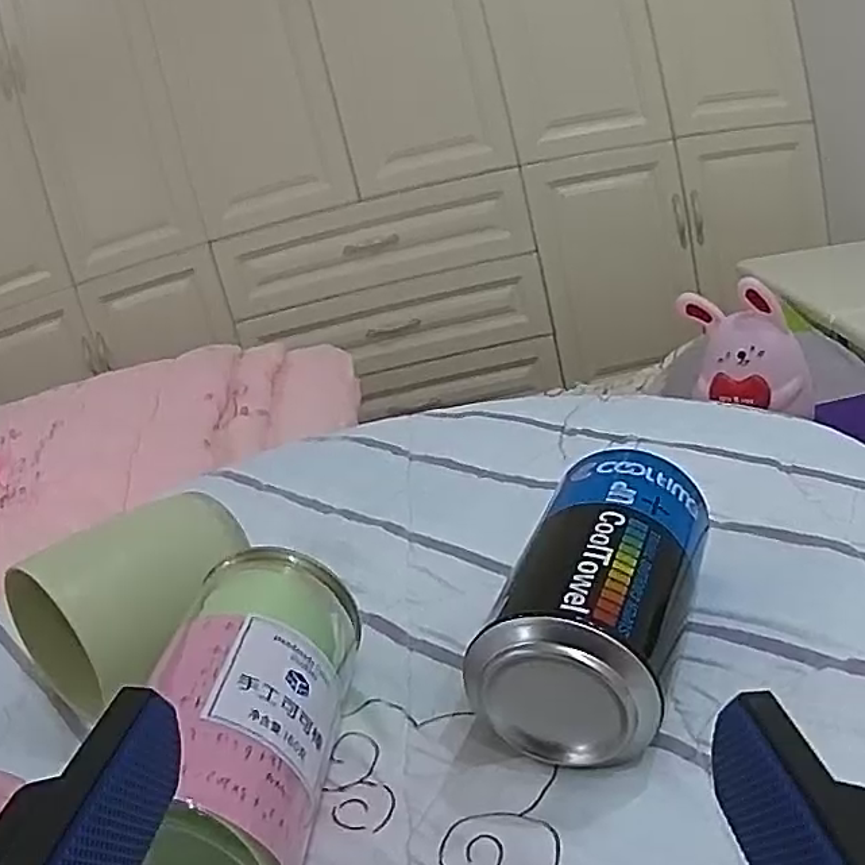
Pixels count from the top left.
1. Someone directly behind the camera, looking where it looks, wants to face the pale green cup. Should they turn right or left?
left
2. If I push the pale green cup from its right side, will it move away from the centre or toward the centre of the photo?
away from the centre
